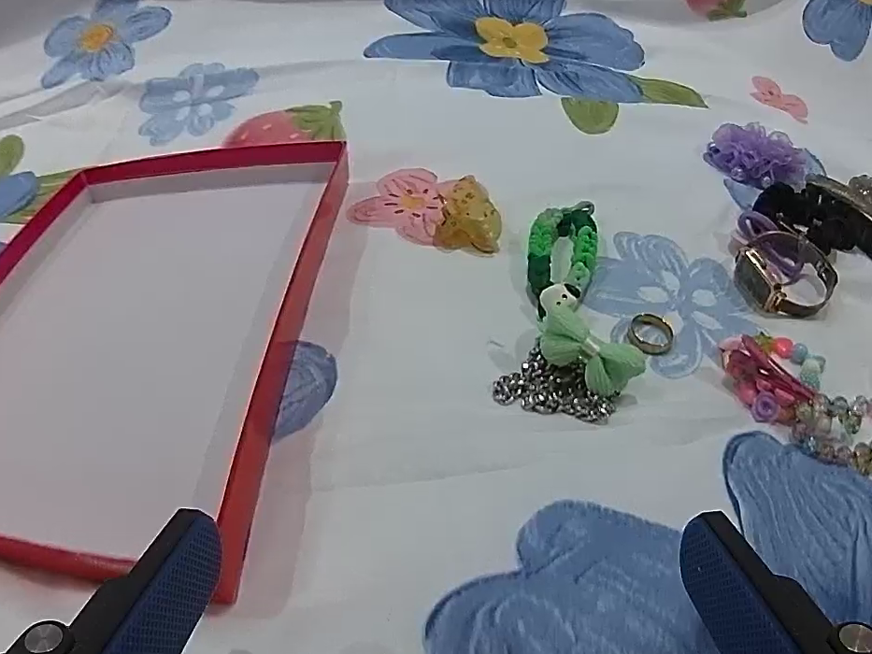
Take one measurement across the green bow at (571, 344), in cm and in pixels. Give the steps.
Actual size ~ 4.3 cm
Opposite edges: (541, 325), (628, 379)
Size in pixels = sqrt((628 - 541)**2 + (379 - 325)**2) = 102 px
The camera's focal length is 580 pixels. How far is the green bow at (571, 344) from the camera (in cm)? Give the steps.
Depth = focal length * actual size / size in pixels = 580 * 4.3 / 102 = 24.5 cm
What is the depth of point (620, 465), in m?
0.20
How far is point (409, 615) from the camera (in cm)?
15.9
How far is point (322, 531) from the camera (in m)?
0.18
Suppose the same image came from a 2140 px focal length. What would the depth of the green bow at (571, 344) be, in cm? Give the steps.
Depth = focal length * actual size / size in pixels = 2140 * 4.3 / 102 = 90.2 cm
